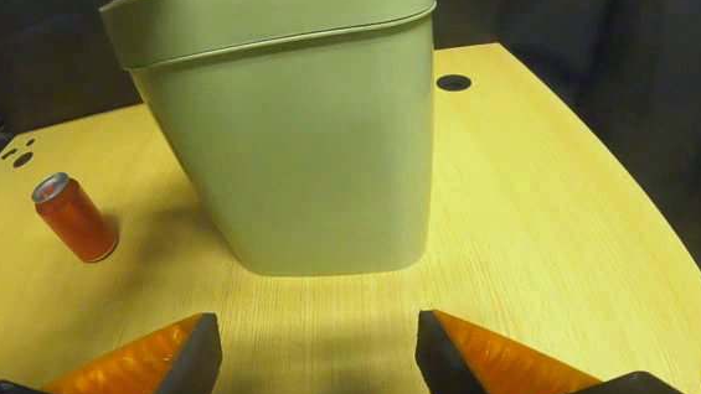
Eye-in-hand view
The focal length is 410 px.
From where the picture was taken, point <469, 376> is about 0.105 m away.
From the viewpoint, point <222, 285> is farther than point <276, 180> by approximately 0.104 m.
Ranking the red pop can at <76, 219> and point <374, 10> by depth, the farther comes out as the red pop can at <76, 219>.
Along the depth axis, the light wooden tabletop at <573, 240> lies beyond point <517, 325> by 0.045 m.
